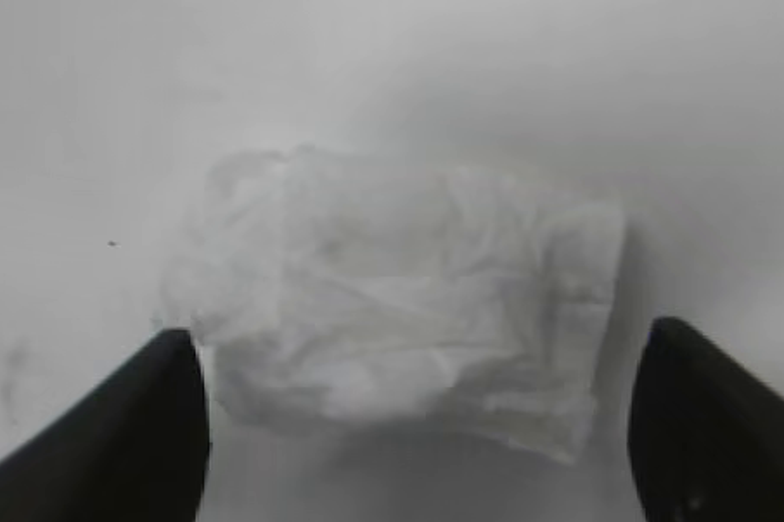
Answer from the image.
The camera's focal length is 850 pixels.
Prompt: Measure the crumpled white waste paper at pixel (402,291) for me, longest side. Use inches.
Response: 2.8 in

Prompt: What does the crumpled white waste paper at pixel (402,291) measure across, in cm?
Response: 4.1 cm

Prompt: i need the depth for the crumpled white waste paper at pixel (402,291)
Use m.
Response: 0.131 m

